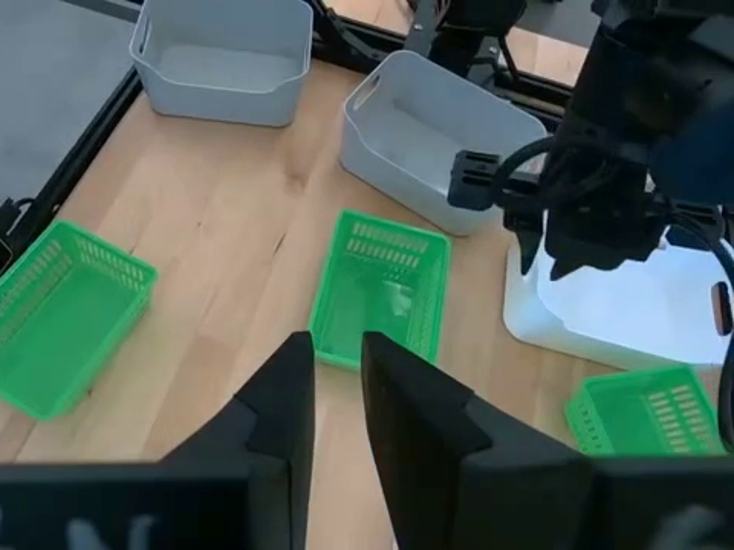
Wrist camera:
side shift to align with the green basket at (37, 336): left by 10 in
tool tip to the green basket at (37, 336) along axis: 13 in
